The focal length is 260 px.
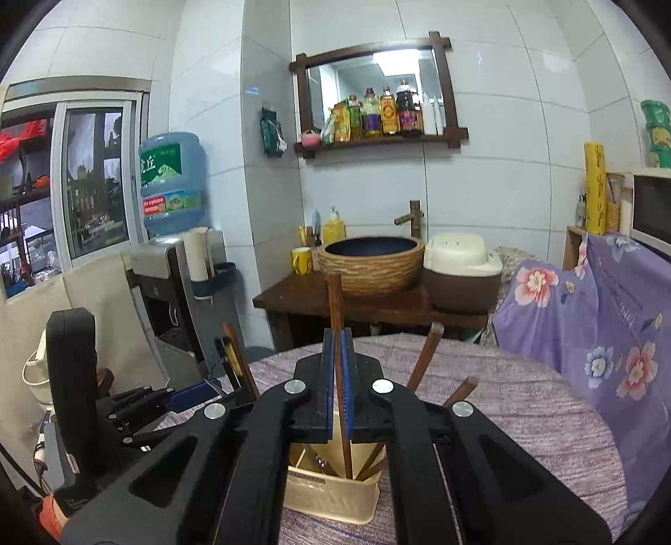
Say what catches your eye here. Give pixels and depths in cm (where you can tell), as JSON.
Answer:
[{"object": "wooden washbasin", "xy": [371, 261], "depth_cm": 74.3}, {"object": "water dispenser", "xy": [172, 185]}, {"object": "rice cooker", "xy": [459, 268], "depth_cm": 59.2}]

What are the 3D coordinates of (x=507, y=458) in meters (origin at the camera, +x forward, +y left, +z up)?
(0.042, -0.045, -0.050)

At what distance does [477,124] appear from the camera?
0.832 metres

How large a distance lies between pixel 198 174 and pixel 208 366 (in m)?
0.756

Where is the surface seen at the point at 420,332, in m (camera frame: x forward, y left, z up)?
(0.732, -0.253, -0.187)

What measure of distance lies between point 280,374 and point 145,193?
0.802m

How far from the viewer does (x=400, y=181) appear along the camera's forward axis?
1037mm

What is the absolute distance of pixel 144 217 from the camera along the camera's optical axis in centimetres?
76.0

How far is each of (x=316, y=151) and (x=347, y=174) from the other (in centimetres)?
19.2

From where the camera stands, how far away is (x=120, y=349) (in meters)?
0.755

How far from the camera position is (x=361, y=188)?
1.108m

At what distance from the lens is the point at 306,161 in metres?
1.158

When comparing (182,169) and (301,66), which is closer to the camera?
(182,169)

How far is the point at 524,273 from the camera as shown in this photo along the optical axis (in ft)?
1.959

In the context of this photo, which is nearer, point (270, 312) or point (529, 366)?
point (529, 366)

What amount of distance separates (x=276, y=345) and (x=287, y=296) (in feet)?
0.906

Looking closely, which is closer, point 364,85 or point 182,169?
point 182,169

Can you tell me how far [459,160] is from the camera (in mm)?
916
